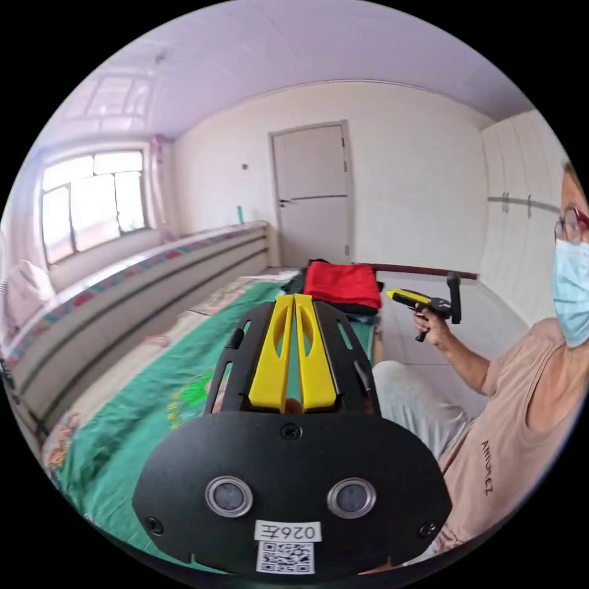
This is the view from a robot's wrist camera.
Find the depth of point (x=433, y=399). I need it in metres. 0.343 m.
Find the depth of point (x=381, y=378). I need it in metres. 0.449 m.
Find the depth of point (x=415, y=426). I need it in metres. 0.299 m.
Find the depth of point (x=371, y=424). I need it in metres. 0.047 m.
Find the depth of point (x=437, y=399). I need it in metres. 0.341 m.
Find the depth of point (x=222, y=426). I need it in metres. 0.046 m.
